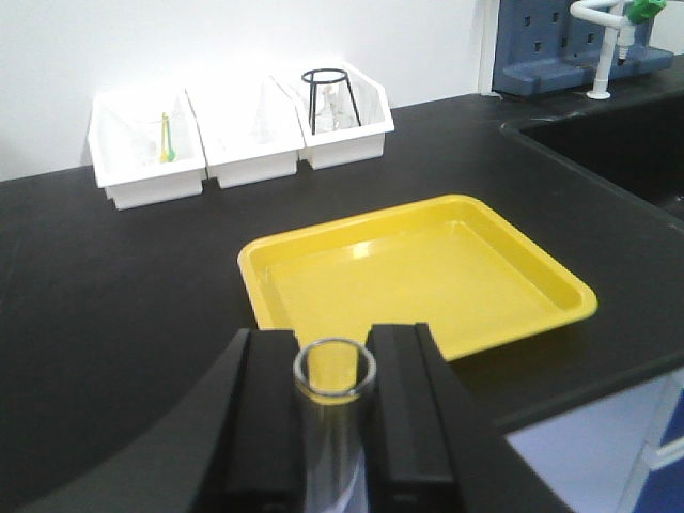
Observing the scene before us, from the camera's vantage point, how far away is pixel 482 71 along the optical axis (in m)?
1.15

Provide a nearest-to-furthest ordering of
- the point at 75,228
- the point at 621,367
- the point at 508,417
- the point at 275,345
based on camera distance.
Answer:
the point at 275,345
the point at 508,417
the point at 621,367
the point at 75,228

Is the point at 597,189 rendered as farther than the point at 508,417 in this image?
Yes

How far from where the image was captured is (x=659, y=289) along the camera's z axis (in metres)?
0.59

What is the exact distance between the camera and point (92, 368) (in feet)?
1.77

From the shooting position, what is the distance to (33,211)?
32.67 inches

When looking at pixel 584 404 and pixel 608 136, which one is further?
pixel 608 136

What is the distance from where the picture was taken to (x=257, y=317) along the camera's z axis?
1.774ft

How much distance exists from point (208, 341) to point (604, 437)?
0.48 meters

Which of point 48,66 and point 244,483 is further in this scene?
point 48,66

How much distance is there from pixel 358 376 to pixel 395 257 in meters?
0.56

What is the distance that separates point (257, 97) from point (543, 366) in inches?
28.13

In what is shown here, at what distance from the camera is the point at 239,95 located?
0.99 meters

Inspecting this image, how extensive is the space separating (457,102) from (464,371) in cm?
76.3

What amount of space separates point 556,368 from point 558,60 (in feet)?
2.88

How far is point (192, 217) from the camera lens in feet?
2.57

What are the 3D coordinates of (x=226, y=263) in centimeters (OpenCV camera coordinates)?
(-13.6, 3.9, 67.8)

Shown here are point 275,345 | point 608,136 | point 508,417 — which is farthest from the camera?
point 608,136

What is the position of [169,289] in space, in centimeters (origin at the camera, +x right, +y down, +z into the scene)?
(-19.7, 6.8, 64.1)

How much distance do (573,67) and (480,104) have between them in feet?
0.70

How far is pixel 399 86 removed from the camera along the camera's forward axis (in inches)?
43.63

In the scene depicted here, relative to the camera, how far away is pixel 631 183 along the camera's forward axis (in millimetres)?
1150

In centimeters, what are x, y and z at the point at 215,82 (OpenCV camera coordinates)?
(-21.5, -27.9, 97.7)
